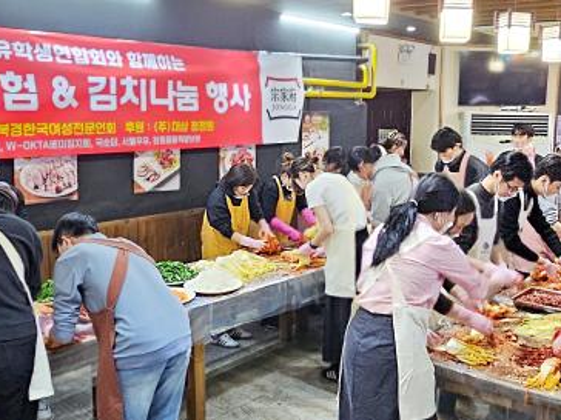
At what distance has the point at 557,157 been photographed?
4.50 metres

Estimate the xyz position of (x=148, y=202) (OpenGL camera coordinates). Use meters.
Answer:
(-1.21, 0.07, -6.40)

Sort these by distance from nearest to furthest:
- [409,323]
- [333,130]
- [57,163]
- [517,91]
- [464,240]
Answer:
[409,323], [464,240], [57,163], [333,130], [517,91]

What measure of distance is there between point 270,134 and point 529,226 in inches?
123

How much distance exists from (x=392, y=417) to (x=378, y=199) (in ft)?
9.87

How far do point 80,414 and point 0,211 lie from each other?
2432 millimetres

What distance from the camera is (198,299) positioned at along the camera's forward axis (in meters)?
4.32

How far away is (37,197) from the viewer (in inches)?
214

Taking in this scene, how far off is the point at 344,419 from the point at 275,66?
4634 mm

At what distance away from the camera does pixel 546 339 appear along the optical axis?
3.57 metres

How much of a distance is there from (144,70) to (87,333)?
296 centimetres

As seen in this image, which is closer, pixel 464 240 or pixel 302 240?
pixel 464 240

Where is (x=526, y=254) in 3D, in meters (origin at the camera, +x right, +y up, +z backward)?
(1.78, -0.32, -4.94)

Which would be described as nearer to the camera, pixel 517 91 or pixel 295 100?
pixel 295 100

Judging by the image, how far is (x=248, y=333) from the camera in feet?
21.1

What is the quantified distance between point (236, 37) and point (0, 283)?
476 centimetres

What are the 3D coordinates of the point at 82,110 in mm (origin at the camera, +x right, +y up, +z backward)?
(-1558, 789, -5482)

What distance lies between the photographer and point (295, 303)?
5.03m

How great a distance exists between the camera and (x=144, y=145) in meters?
6.02

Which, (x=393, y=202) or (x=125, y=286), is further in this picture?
(x=393, y=202)

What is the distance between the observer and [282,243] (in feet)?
19.8

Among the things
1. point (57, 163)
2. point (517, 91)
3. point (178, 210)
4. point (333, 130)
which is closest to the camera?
point (57, 163)

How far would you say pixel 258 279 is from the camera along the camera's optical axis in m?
4.89
